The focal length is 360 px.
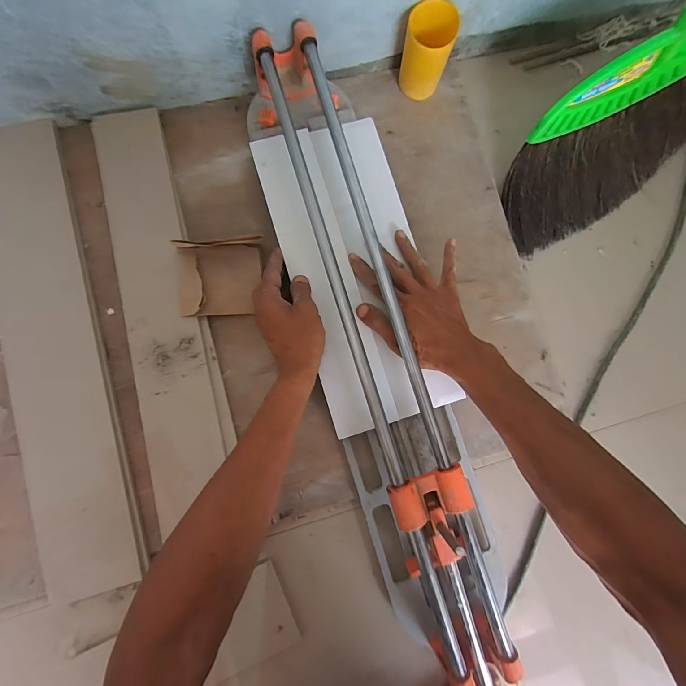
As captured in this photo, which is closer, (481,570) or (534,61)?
(481,570)

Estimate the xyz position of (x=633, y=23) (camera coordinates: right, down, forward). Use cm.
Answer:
(47.6, -52.3, 58.0)

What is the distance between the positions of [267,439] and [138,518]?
223 mm

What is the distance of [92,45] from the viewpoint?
421 mm

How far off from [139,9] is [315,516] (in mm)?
615

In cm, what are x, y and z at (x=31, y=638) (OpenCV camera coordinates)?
(-36.7, 34.9, 42.2)

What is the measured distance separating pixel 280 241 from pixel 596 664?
1.089m

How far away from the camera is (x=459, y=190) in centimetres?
52.5

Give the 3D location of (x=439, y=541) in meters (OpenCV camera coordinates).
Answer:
(0.105, 0.214, 0.380)

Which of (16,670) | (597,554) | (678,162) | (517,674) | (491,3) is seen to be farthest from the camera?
(678,162)

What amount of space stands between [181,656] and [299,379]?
0.232m

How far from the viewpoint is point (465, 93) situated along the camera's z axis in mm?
547

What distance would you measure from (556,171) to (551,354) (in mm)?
259

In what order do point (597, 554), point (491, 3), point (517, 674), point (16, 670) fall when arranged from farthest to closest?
point (491, 3), point (16, 670), point (517, 674), point (597, 554)

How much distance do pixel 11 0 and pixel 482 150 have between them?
0.570 m

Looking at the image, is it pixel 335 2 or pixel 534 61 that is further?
pixel 534 61

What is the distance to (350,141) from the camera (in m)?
0.482

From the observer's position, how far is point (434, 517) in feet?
1.264

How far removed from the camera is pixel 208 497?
313 millimetres

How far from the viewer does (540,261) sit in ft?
1.713

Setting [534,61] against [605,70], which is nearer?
[605,70]

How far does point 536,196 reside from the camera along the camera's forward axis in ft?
1.681

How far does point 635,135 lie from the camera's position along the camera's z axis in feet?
1.625
